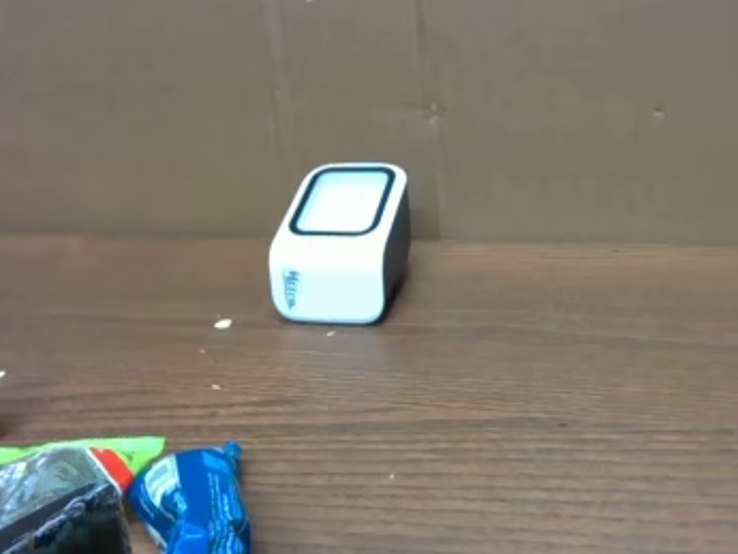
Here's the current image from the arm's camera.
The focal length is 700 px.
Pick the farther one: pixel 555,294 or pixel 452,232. Pixel 452,232 lies farther out.
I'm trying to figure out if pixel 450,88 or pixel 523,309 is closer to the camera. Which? Pixel 523,309, it seems.
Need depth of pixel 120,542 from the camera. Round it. Its depth is about 0.10 meters.
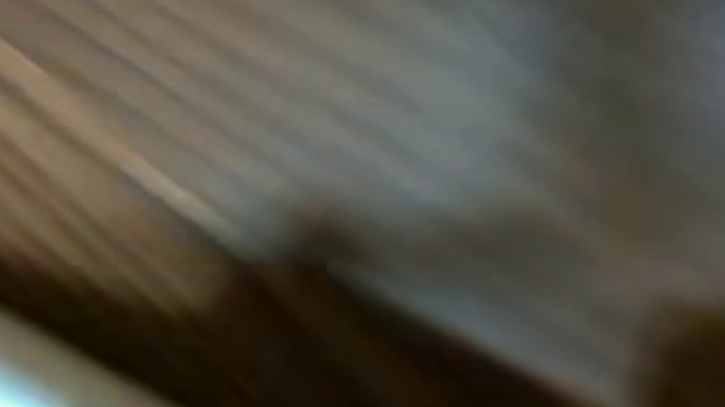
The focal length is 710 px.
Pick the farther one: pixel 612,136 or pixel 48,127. Pixel 48,127 lies farther out.
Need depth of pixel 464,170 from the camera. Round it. Its depth is about 0.11 meters.
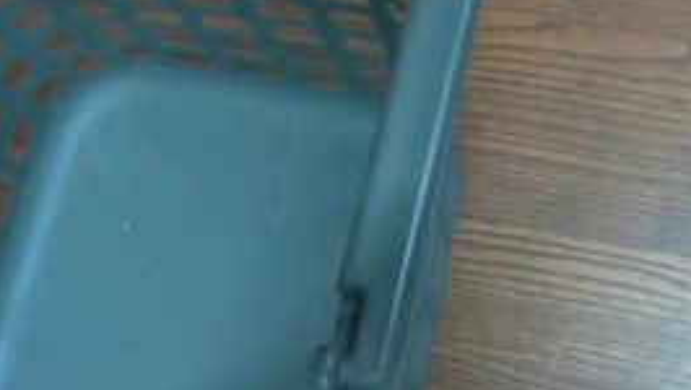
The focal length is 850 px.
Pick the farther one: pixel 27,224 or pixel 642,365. Pixel 27,224 lies farther out.
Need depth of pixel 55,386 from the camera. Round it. Its depth is about 0.47 meters.
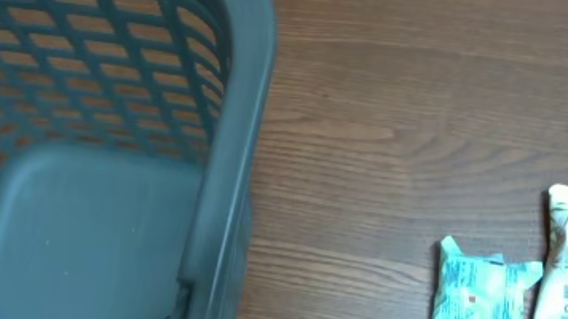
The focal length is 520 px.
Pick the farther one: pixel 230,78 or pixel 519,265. Pixel 519,265 lies farther out.
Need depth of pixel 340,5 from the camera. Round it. Its depth is about 0.53 meters.
